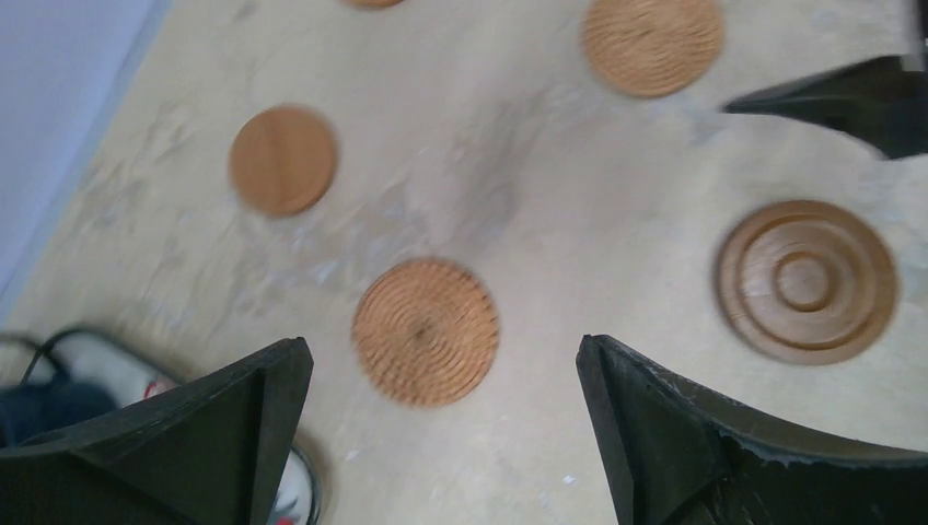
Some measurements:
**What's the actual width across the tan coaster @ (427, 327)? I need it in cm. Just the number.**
10.7

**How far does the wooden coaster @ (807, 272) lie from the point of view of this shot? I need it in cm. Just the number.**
31.4

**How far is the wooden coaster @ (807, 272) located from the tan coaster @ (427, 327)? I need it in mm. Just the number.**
264

